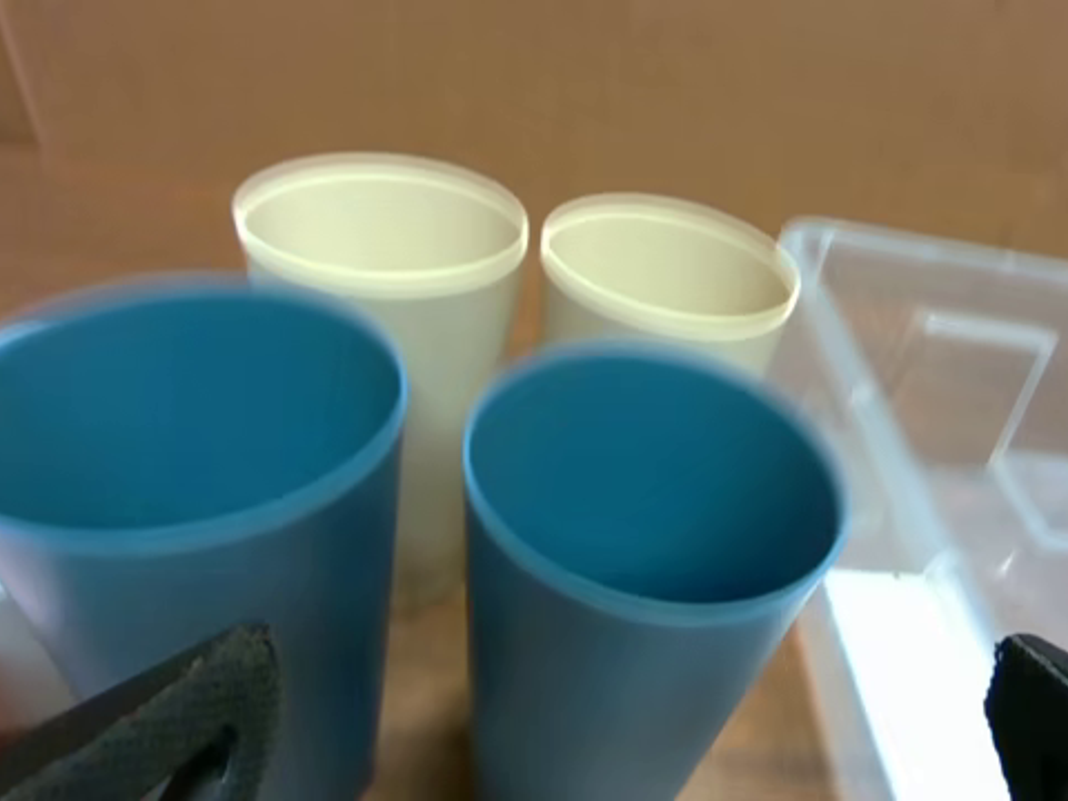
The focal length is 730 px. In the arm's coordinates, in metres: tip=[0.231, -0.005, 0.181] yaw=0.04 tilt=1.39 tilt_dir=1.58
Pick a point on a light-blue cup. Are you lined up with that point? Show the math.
Light-blue cup: at (655, 488)
Spot straight below the gripper: below the picture
Error right in the picture ≈ 0.018 m
Error up in the picture ≈ 0.110 m
Picture right, in the arm's axes = (cos(yaw), sin(yaw)) = (cos(0.04), sin(0.04)) = (0.999, 0.040)
Picture up, in the arm's axes = (-sin(yaw), cos(yaw)) = (-0.040, 0.999)
Move = error right × picture right + error up × picture up = 0.018 × (0.999, 0.040) + 0.110 × (-0.040, 0.999) = (0.014, 0.111) m
Goal = tip + move = (0.231, -0.005) + (0.014, 0.111) = (0.245, 0.106) m
Length of the move = √(0.014² + 0.111²) = 0.112 m
Lined up (within 0.02 m)? 0.112 ≥ 0.02, so no
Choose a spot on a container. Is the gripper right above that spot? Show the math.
Container: at (1031, 390)
Spot straight below the gripper: below the picture
Error right in the picture ≈ 0.272 m
Error up in the picture ≈ 0.311 m
Picture right, in the arm's axes = (cos(yaw), sin(yaw)) = (cos(0.04), sin(0.04)) = (0.999, 0.040)
Picture up, in the arm's axes = (-sin(yaw), cos(yaw)) = (-0.040, 0.999)
Move = error right × picture right + error up × picture up = 0.272 × (0.999, 0.040) + 0.311 × (-0.040, 0.999) = (0.259, 0.322) m
Goal = tip + move = (0.231, -0.005) + (0.259, 0.322) = (0.490, 0.317) m
Length of the move = √(0.259² + 0.322²) = 0.413 m
Lined up (within 0.02 m)? 0.413 ≥ 0.02, so no
